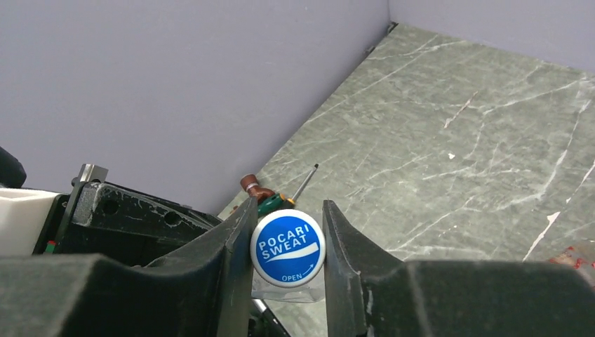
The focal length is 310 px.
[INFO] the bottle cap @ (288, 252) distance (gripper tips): 4 cm.
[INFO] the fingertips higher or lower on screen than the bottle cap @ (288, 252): Higher.
